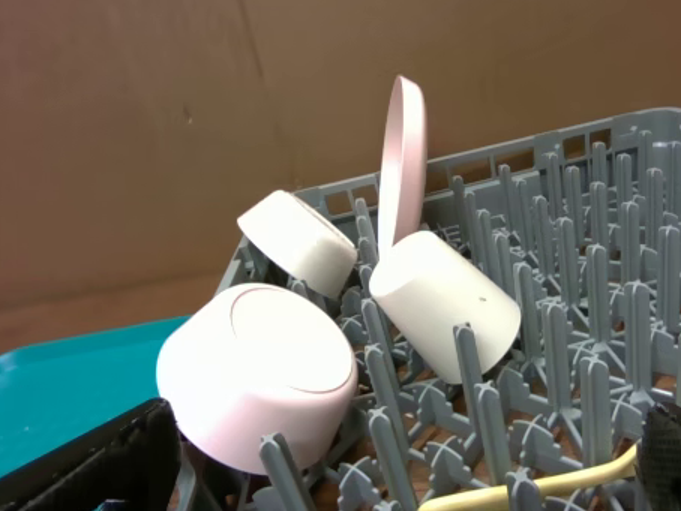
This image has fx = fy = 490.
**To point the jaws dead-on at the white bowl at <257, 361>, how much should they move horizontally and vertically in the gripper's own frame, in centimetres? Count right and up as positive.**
[-7.9, -8.6]

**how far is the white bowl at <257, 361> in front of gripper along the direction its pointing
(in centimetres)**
13.1

